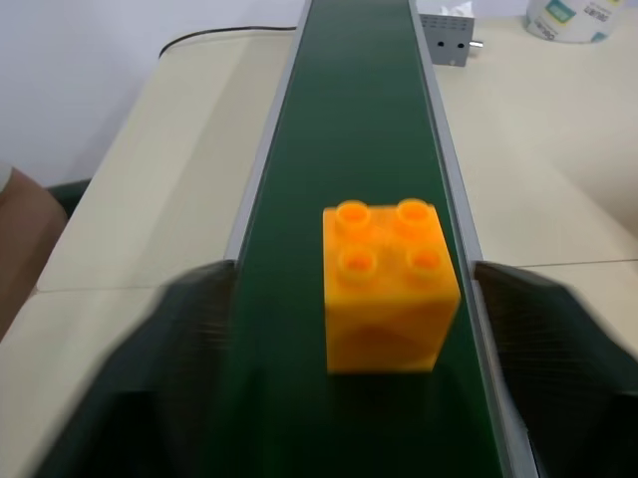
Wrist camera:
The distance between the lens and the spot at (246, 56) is 43.1cm.
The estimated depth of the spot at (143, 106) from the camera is 37.4cm.
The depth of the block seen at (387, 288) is 8.6cm.
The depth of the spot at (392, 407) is 9.9cm.
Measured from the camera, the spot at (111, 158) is 31.9cm away.
